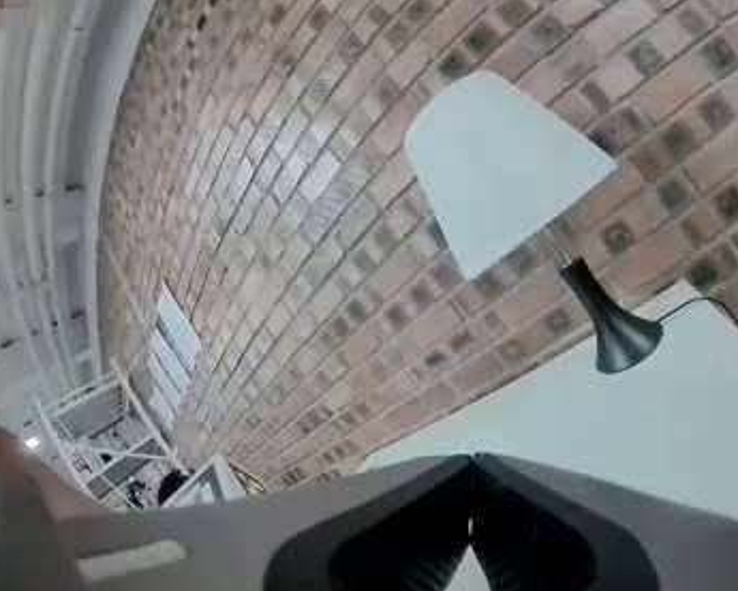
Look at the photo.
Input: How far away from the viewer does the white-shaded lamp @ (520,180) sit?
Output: Approximately 25.0 cm
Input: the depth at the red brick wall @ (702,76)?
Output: Approximately 23.0 cm
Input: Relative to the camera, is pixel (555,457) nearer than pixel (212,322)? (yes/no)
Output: Yes
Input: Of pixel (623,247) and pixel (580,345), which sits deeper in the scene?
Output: Pixel (580,345)
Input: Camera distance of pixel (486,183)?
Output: Approximately 27.5 cm
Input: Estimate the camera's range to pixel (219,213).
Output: Approximately 87.9 cm
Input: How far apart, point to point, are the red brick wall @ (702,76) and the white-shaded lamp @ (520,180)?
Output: Approximately 35.7 cm
